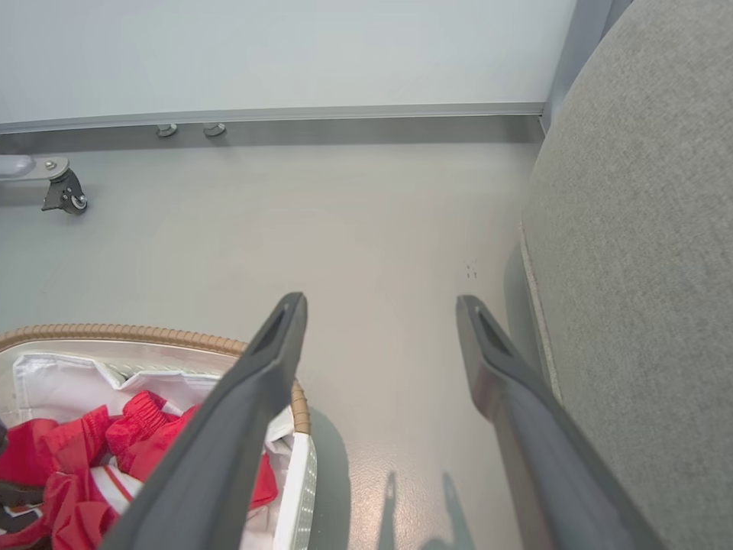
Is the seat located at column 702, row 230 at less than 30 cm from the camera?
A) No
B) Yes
B)
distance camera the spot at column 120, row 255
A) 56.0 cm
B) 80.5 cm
A)
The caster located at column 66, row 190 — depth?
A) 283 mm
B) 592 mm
B)
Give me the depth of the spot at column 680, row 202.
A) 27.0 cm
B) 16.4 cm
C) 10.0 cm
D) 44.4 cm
B)
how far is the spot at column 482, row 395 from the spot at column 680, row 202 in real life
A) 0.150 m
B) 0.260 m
A)
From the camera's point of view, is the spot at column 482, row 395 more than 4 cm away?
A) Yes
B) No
A)
